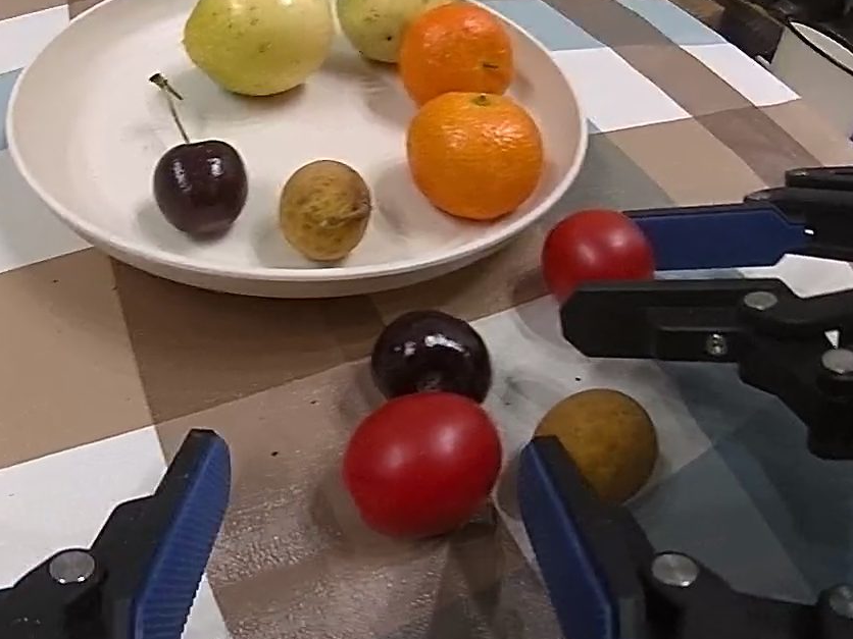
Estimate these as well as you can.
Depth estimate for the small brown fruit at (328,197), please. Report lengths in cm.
18.2 centimetres
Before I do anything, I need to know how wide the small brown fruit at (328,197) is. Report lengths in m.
0.028 metres
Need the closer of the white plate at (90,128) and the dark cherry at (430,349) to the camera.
the dark cherry
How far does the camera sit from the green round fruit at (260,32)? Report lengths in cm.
22.4 centimetres
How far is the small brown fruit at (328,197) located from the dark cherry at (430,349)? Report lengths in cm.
5.6 centimetres
